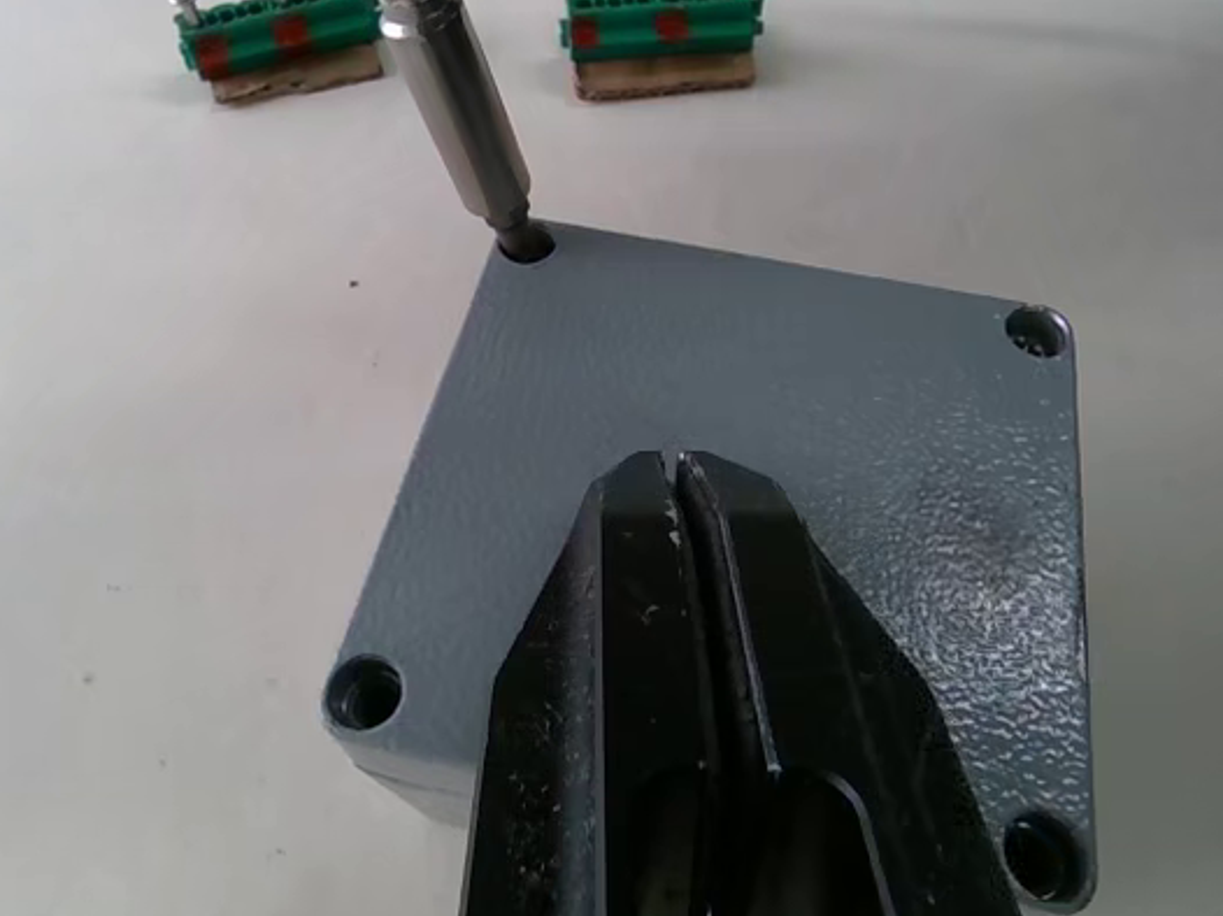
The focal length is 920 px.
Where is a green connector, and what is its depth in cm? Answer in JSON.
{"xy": [691, 19], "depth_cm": 22.2}
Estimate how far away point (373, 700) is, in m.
0.095
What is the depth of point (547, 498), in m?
0.104
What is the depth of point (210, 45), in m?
0.223
